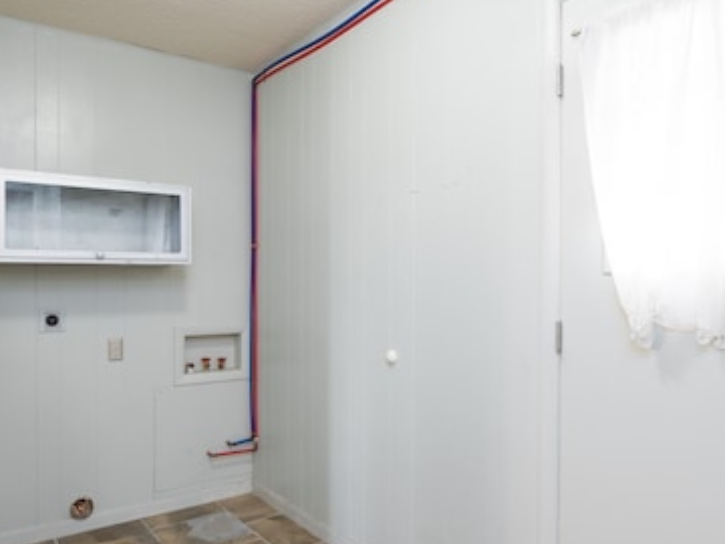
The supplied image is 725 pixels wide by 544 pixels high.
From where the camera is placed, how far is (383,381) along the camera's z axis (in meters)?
2.46

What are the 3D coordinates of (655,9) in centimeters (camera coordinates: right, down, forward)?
(76, -68, 157)

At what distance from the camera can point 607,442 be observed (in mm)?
1655

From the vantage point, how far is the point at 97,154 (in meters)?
2.96

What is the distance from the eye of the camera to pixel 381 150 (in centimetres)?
249

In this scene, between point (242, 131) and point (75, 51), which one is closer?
point (75, 51)

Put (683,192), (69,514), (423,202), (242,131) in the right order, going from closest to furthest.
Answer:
(683,192) < (423,202) < (69,514) < (242,131)

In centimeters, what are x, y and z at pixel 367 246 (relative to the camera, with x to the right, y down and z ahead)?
(2, -11, 256)

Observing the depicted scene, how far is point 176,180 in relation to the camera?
3200 mm

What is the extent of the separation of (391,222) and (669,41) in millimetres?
1178

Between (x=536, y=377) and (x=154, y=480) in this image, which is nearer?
(x=536, y=377)

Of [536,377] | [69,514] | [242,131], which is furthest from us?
[242,131]

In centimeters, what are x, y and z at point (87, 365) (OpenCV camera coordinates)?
(-143, 49, 290)

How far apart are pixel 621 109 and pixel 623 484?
104cm

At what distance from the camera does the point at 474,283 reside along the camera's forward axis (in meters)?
2.07

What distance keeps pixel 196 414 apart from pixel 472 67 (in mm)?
2335

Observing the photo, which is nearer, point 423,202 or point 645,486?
point 645,486

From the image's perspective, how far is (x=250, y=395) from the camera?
342 centimetres

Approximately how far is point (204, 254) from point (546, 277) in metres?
2.11

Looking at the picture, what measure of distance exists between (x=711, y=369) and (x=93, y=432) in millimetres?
2763

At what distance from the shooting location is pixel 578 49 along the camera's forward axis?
69.1 inches

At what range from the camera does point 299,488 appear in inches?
117

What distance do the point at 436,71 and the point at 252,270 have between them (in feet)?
5.61
